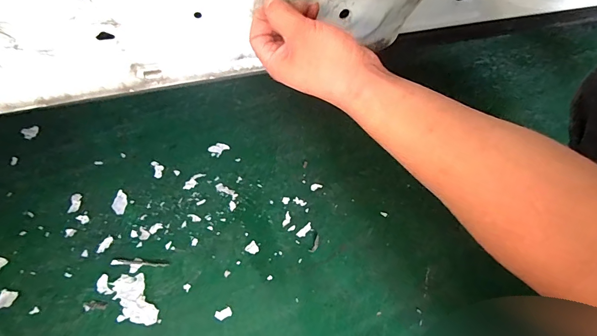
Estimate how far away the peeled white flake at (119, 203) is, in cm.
73.3
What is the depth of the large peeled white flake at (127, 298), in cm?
61.9
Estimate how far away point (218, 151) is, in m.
0.83
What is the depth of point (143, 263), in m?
0.66
